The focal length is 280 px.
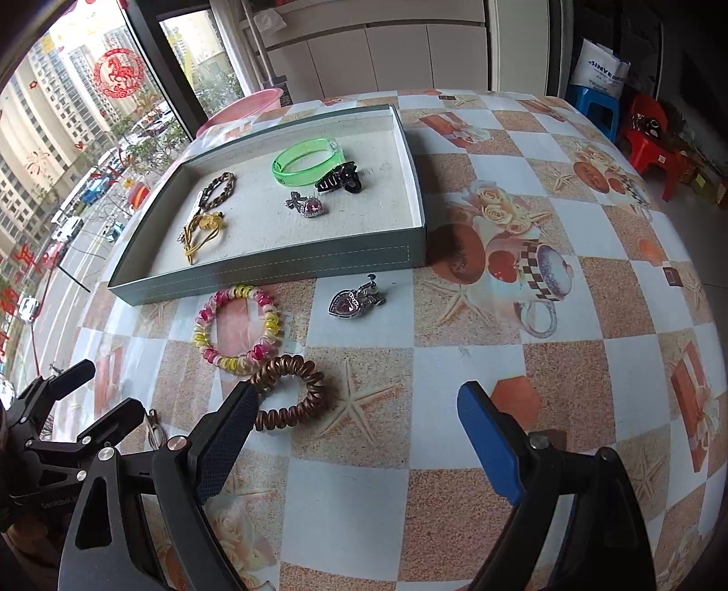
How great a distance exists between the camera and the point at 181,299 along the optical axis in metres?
0.208

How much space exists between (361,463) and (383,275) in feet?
0.374

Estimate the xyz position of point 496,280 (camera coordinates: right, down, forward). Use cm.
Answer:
(8.9, -1.9, 16.1)

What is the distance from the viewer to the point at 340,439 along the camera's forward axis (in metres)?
0.136

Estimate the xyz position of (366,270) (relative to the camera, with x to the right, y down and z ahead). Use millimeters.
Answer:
(6, -26, 180)

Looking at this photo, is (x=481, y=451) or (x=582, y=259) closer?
(x=481, y=451)

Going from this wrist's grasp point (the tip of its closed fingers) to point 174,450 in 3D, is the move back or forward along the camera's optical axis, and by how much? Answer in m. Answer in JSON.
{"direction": "back", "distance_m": 0.065}

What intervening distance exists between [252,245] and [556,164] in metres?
0.308

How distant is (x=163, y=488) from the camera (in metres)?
0.048

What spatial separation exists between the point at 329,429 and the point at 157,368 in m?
0.152

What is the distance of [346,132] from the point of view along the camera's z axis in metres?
0.276

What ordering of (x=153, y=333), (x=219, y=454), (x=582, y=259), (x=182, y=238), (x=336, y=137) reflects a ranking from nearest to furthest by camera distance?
(x=219, y=454)
(x=582, y=259)
(x=153, y=333)
(x=182, y=238)
(x=336, y=137)

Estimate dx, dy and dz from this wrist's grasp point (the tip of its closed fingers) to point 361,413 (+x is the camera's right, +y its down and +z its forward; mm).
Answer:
(2, 17, 11)

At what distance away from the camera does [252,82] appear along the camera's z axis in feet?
3.421

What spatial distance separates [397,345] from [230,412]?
0.096 meters

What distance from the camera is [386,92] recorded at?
35.4cm

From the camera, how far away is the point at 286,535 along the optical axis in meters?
0.112

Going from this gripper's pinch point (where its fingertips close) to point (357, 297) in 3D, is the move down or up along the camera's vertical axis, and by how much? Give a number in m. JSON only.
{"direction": "up", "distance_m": 0.044}

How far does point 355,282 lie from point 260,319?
0.068 metres

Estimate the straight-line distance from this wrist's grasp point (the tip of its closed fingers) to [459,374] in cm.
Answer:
5.5

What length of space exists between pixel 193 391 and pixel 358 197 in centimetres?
19.4

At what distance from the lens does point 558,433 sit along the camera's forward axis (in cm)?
11.0

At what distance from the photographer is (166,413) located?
0.160 m

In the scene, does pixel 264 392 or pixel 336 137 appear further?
pixel 336 137

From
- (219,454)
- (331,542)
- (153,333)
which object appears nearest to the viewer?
(219,454)

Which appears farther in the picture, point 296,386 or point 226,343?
point 226,343

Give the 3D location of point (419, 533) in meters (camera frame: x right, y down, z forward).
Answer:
(0.031, 0.110, 0.103)
